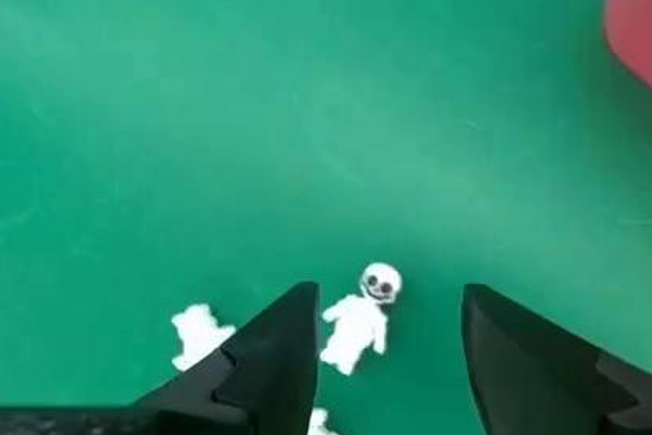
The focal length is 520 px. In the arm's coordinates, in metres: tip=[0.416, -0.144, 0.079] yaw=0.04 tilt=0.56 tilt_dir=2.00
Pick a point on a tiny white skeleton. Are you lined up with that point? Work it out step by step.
Tiny white skeleton: pixel (358, 318)
Where the gripper would land: (417, 302)
Gap right in the picture ≈ -0.017 m
Gap up in the picture ≈ -0.004 m
Picture right, in the arm's axes = (cos(yaw), sin(yaw)) = (cos(0.04), sin(0.04)) = (0.999, 0.040)
Picture up, in the arm's axes = (-sin(yaw), cos(yaw)) = (-0.040, 0.999)
Move = gap right * picture right + gap up * picture up = -0.017 * (0.999, 0.040) + (-0.004) * (-0.040, 0.999) = (-0.017, -0.005) m
New position = tip + move = (0.416, -0.144) + (-0.017, -0.005) = (0.399, -0.149) m
Length of the move = sqrt((-0.017)^2 + (-0.005)^2) = 0.018 m
Lined up (within 0.02 m)? 0.018 < 0.02, so yes
